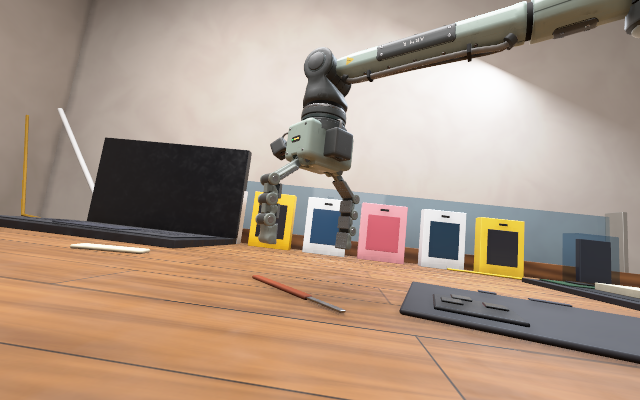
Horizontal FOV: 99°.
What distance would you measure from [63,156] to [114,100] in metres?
0.525

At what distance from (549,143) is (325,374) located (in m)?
2.140

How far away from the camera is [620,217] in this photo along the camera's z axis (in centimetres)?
129.9

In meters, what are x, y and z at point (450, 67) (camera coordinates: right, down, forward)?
(0.861, -0.874, 1.811)

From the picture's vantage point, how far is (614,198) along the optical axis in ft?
5.351

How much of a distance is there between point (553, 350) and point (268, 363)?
26.8 cm

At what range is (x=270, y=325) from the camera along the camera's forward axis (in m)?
0.237

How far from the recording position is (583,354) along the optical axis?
25.5 centimetres

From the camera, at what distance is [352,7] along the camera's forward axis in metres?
1.920

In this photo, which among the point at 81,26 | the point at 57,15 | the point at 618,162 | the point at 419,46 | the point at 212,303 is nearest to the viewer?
the point at 212,303

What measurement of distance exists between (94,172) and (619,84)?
3475 millimetres

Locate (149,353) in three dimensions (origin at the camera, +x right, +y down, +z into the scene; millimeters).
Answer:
(-103, 92, 165)

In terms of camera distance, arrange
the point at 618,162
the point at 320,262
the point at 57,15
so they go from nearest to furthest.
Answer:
the point at 320,262 → the point at 618,162 → the point at 57,15

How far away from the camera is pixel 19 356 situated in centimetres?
14.6

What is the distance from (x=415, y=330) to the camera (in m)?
0.269

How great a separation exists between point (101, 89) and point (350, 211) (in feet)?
7.856

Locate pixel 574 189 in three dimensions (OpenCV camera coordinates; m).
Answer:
(1.534, -0.063, 1.654)

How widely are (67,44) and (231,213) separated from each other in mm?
1956

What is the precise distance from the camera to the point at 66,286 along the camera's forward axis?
0.927ft

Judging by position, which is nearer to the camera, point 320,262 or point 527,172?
point 320,262

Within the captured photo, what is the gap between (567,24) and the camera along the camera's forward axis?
252 mm

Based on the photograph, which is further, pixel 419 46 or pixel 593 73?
pixel 593 73

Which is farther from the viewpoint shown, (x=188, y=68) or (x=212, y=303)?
(x=188, y=68)
